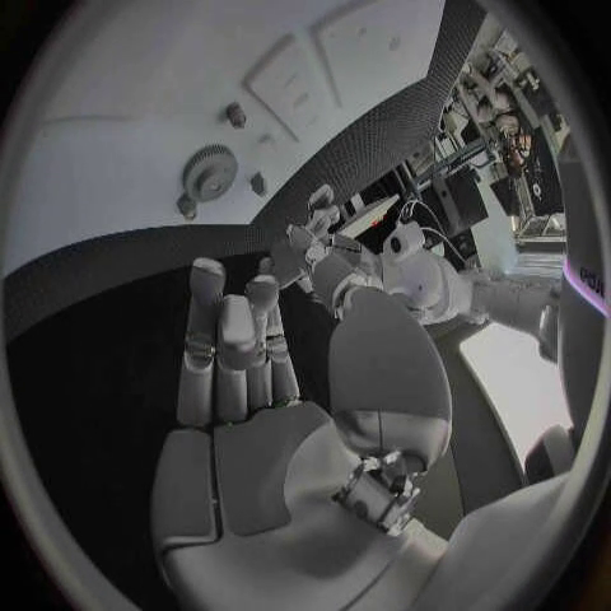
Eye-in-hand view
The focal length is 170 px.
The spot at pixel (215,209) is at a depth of 0.221 meters.
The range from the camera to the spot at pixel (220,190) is 0.165 meters.
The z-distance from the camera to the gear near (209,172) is 0.138 meters.
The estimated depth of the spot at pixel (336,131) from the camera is 0.208 meters.
